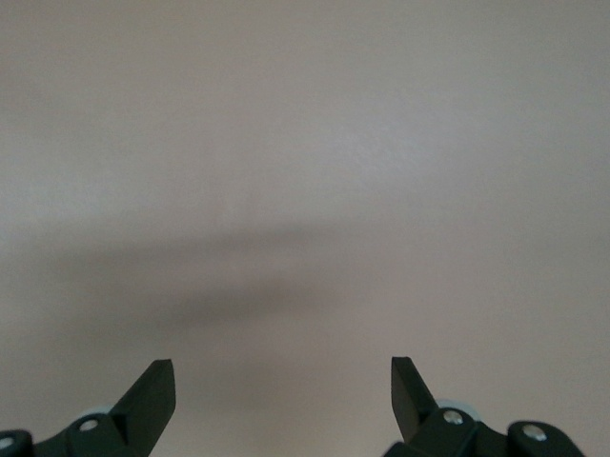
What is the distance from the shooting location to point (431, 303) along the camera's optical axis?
0.540 m

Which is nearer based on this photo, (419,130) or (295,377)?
(419,130)

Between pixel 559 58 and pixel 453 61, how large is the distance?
139mm

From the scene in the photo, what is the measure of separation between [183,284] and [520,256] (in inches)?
19.49

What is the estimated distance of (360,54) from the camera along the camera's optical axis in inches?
19.64

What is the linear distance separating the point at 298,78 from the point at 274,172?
0.134 m

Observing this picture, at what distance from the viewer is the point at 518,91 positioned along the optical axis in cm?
49.4

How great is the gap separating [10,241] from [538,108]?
79.3 cm

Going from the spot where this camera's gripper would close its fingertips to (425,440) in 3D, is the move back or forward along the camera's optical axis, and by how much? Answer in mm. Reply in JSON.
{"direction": "back", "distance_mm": 69}

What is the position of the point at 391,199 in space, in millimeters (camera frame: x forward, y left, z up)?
(528, -120, 44)

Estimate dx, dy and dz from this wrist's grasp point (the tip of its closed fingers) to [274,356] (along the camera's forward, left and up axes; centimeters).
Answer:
(39.7, 4.0, -13.3)

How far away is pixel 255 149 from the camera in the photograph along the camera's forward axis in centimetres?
52.6

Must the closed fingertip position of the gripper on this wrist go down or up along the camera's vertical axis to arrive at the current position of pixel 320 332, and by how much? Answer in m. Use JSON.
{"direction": "down", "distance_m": 0.095}

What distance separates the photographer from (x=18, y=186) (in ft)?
1.800

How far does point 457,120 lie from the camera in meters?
0.505

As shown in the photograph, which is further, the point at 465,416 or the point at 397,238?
the point at 397,238

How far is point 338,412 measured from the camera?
1.853ft

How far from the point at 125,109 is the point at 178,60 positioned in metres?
0.104

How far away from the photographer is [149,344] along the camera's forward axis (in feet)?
1.861

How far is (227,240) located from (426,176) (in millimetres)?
301

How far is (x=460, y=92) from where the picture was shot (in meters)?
0.499

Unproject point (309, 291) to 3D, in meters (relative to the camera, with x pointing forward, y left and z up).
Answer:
(0.547, -0.003, -0.092)

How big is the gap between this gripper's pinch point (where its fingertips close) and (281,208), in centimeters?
38.4

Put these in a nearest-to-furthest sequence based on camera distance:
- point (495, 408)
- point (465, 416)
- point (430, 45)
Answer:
1. point (465, 416)
2. point (430, 45)
3. point (495, 408)

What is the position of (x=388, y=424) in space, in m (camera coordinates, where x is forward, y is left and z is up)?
(0.562, -0.124, -0.298)

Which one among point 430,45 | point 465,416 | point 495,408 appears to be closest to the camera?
point 465,416
